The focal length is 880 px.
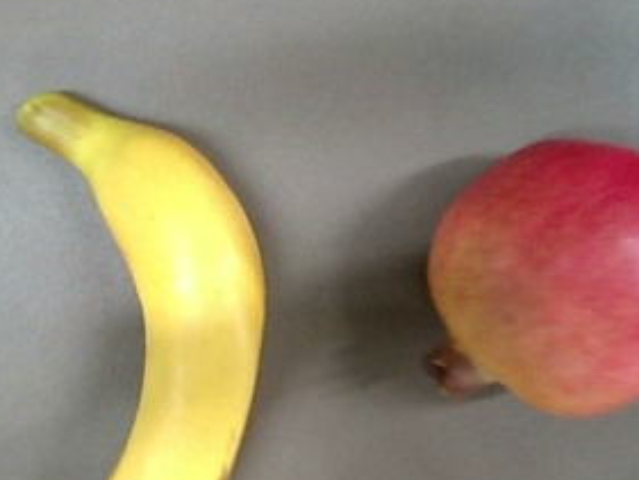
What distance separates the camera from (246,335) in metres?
0.250

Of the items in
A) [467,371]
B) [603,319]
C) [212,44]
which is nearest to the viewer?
[603,319]

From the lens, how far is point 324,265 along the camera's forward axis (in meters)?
0.286

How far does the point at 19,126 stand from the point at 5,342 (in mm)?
70

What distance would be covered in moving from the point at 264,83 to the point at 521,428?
14.1cm

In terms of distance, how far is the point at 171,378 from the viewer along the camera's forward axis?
248mm

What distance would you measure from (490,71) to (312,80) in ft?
0.186

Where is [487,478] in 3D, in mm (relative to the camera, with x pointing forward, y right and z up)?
(298, 55, -79)

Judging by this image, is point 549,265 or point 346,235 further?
point 346,235

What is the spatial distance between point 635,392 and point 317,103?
125 millimetres

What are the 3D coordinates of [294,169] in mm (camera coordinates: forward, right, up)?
(282, -8, 23)

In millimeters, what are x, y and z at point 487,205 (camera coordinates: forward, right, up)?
(240, 45, 9)

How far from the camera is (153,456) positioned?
0.815ft

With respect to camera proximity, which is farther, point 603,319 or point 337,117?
point 337,117

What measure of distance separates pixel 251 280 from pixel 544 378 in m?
0.084

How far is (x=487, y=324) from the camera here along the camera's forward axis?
0.233 meters

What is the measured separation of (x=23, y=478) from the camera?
28.5 centimetres

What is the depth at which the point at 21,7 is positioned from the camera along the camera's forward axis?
27.0 centimetres

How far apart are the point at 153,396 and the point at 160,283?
0.107ft

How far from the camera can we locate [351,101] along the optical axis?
281 mm

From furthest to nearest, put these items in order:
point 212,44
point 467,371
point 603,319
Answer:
point 212,44 > point 467,371 > point 603,319

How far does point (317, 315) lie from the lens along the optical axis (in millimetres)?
287
